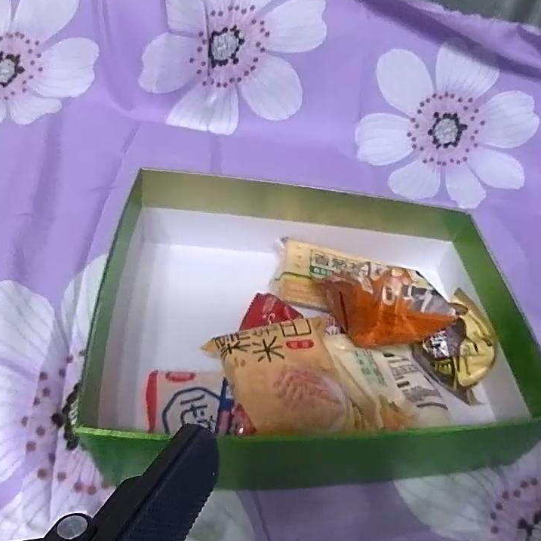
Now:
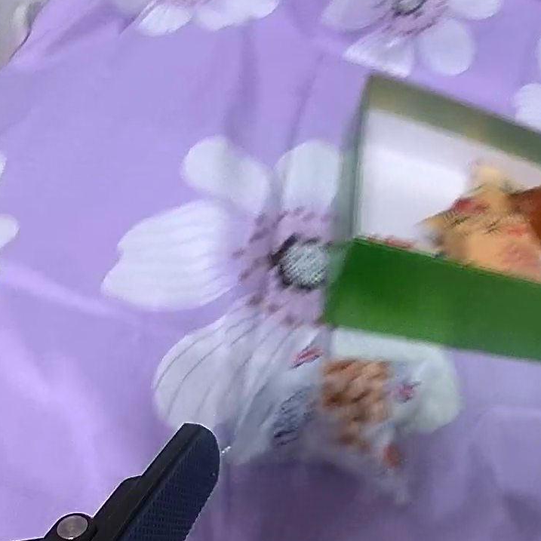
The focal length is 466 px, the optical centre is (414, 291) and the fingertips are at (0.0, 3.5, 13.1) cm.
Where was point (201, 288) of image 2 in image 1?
out of view
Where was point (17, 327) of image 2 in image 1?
out of view
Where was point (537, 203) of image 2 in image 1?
[336, 297]
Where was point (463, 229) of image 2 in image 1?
[236, 359]
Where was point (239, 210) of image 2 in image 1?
[26, 366]
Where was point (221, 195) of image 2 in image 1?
[9, 350]
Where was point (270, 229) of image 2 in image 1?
[54, 383]
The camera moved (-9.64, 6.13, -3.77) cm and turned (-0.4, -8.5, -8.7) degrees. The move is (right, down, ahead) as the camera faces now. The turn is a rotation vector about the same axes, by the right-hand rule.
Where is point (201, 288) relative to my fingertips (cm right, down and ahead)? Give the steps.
Same point in image 1: out of view, so can't triangulate
Estimated depth ~ 23.7 cm
Right of the camera ~ -11.7 cm
Down from the camera ~ -0.2 cm
From the fingertips = (right, down, depth) - fingertips = (-11.7, -0.2, 23.7) - (0.0, 3.5, 13.1) = (-11.7, -3.7, 10.6) cm
Between the fingers? no
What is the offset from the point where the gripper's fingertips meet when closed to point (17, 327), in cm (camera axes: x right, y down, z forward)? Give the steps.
Same point in image 1: out of view, so can't triangulate
Estimated depth ~ 17.1 cm
Right of the camera ~ -20.0 cm
Down from the camera ~ 1.8 cm
From the fingertips = (right, down, depth) - fingertips = (-20.0, 1.8, 17.1) - (0.0, 3.5, 13.1) = (-20.0, -1.7, 4.0) cm
Between the fingers? no
